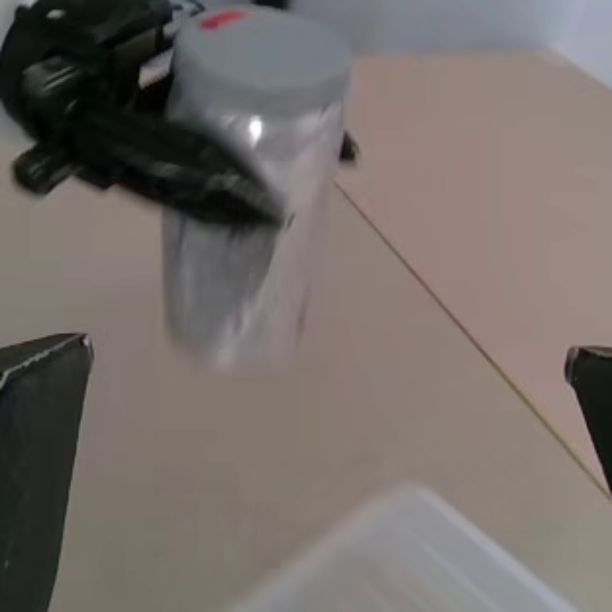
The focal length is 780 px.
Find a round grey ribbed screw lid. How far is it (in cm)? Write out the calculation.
Location: (252, 59)
Edge pixels: (178, 48), (347, 72)
Span in the image = sqrt((347 - 178)**2 + (72 - 48)**2) = 171 px
True span ~ 5.0 cm
Distance from the camera = focal length * true span / span in the image = 780 * 5.0 / 171 = 22.8 cm
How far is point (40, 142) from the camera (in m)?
0.237
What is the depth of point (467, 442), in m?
0.396
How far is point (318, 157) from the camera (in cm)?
23.5
